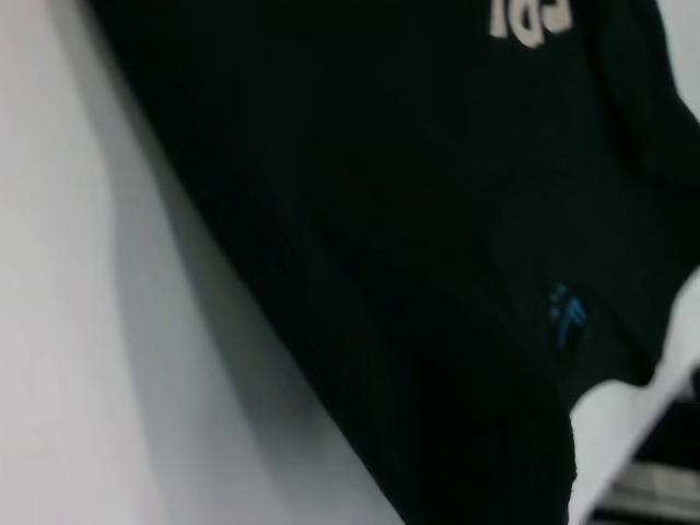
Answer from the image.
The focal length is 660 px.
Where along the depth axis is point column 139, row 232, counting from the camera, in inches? approx. 8.7 inches
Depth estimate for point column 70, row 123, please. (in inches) approx. 8.1 inches
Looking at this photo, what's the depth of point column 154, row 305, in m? approx. 0.222 meters
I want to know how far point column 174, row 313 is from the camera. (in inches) approx. 9.0 inches
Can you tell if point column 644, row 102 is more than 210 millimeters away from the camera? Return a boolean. true
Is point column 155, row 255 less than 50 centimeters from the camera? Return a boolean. true
